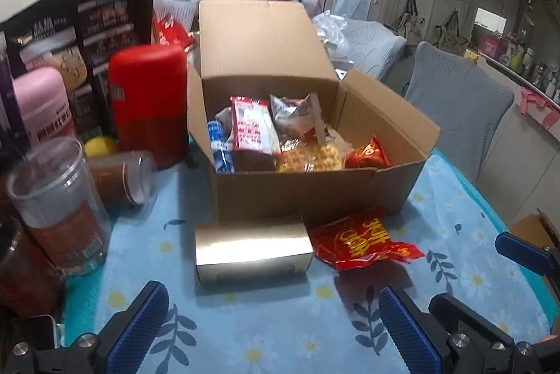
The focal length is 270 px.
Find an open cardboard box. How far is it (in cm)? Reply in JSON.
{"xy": [298, 191], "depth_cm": 23.2}
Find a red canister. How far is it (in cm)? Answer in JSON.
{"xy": [148, 100], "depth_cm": 26.5}
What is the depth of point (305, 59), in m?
0.411
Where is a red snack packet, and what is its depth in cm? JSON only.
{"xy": [359, 244], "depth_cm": 24.3}
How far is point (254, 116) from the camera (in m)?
0.346
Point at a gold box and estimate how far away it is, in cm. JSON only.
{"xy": [253, 252], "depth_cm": 21.9}
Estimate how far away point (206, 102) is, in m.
0.380
